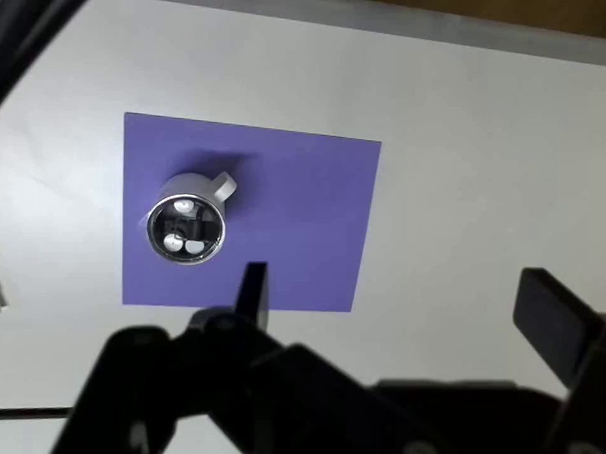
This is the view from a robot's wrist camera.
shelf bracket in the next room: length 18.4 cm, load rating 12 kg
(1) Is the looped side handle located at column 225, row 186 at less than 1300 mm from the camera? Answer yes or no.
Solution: yes
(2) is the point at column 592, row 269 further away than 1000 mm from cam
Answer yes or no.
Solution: no
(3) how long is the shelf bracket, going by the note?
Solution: 18.4 cm long
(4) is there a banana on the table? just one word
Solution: no
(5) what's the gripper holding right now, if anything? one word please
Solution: nothing
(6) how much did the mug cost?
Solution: i can't tell the mug's price from a photo.
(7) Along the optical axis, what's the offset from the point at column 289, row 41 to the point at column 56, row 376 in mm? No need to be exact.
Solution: 106 mm
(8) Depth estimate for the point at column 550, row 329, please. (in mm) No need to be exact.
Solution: 137 mm
